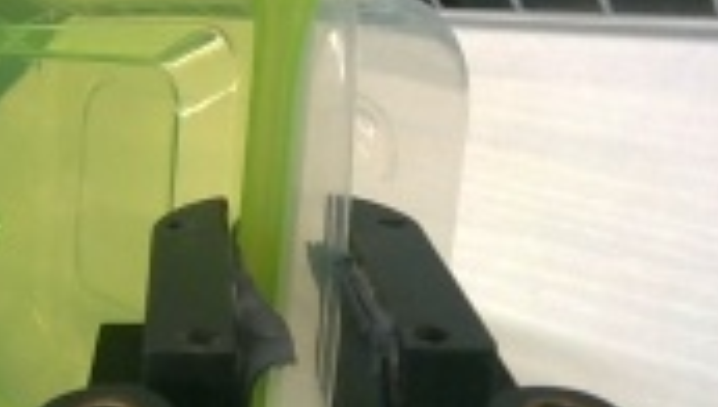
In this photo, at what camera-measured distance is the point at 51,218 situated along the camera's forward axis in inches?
7.14

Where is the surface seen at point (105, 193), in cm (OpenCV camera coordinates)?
(-5.0, -0.2, 17.4)

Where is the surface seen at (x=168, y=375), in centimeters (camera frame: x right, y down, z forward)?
(-1.6, 1.4, 7.3)

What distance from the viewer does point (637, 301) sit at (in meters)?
0.18

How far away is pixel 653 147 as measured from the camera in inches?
8.03

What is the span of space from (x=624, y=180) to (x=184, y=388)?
147mm

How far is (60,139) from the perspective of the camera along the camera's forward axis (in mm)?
178

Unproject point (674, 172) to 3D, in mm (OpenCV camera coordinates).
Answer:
(63, -6, 198)

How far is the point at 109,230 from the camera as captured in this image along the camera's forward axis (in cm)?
17.6

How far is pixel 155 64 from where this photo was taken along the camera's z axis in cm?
16.5

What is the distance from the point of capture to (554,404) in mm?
75

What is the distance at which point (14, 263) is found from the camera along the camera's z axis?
0.19 metres

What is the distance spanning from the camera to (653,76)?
0.21m

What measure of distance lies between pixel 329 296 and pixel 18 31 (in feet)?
0.39
